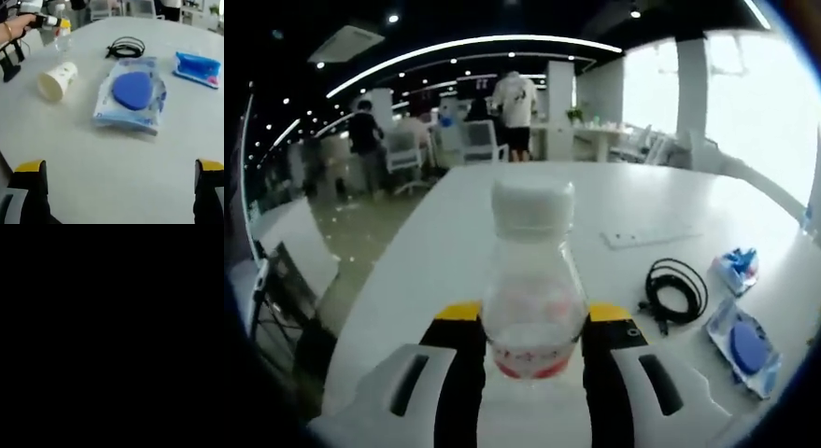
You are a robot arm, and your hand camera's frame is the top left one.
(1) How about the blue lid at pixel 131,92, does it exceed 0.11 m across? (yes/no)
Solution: no
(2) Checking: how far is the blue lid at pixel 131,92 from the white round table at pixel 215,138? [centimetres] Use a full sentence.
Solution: The vector from the blue lid at pixel 131,92 to the white round table at pixel 215,138 has a length of 17.8 cm.
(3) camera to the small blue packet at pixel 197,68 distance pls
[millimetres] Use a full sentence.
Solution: In camera coordinates, the small blue packet at pixel 197,68 has a depth of 287 mm.
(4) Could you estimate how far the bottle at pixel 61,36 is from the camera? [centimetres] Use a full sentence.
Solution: Seen from the camera, the bottle at pixel 61,36 lies at a depth of 35.0 cm.
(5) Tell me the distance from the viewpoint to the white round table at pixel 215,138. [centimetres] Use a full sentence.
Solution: The white round table at pixel 215,138 is at a depth of 17.3 cm.
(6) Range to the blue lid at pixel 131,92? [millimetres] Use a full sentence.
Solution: The z-distance from the camera to the blue lid at pixel 131,92 is 244 mm.
